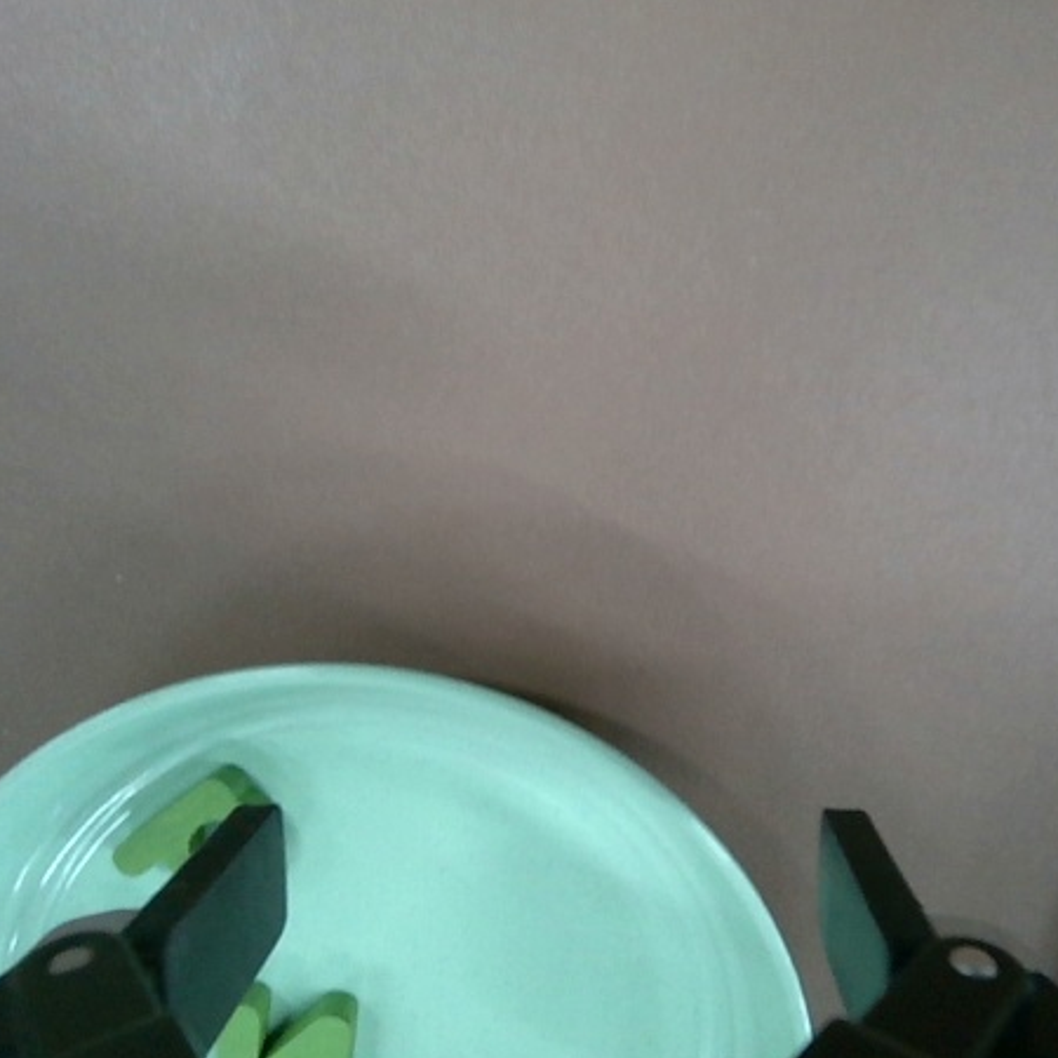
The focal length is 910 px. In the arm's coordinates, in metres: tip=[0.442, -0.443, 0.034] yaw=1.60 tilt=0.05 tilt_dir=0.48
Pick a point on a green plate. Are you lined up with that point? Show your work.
Green plate: pixel (520, 906)
Going straight down, the gripper lands at: (558, 782)
Offset right in the picture: about -0.010 m
Offset up in the picture: about -0.031 m
Picture right, in the arm's axes = (cos(yaw), sin(yaw)) = (cos(1.60), sin(1.60)) = (-0.029, 1.000)
Picture up, in the arm's axes = (-sin(yaw), cos(yaw)) = (-1.000, -0.029)
Move = offset right * picture right + offset up * picture up = -0.010 * (-0.029, 1.000) + (-0.031) * (-1.000, -0.029) = (0.031, -0.009) m
New position = tip + move = (0.442, -0.443) + (0.031, -0.009) = (0.473, -0.452) m
Distance to move = sqrt(0.031^2 + (-0.009)^2) = 0.032 m
Lined up (within 0.02 m)? 0.032 >= 0.02, so no
